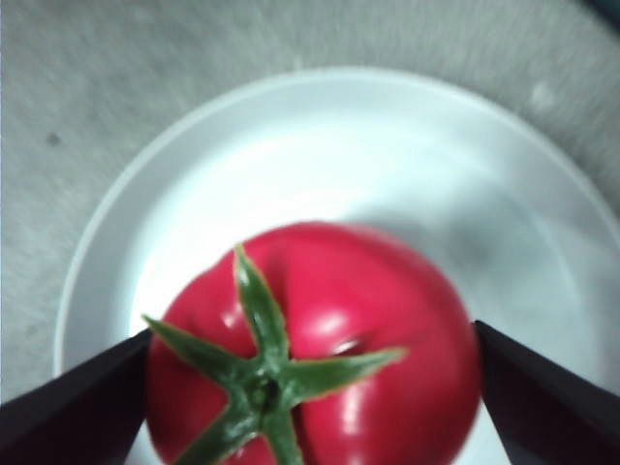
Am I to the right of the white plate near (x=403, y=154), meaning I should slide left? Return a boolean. False
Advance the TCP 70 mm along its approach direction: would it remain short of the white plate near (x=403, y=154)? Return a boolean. False
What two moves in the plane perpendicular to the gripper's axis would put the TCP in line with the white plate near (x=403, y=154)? Right 29 mm / up 42 mm
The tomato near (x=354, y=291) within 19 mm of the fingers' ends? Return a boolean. False
